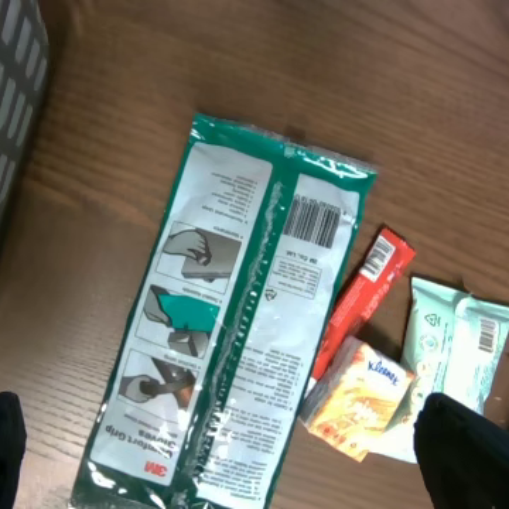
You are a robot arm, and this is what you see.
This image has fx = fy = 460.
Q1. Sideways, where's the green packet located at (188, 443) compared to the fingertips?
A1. Left 0.8 inches

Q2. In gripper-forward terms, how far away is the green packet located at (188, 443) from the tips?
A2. 6.2 inches

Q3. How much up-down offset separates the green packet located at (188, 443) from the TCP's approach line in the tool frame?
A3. Down 7.3 inches

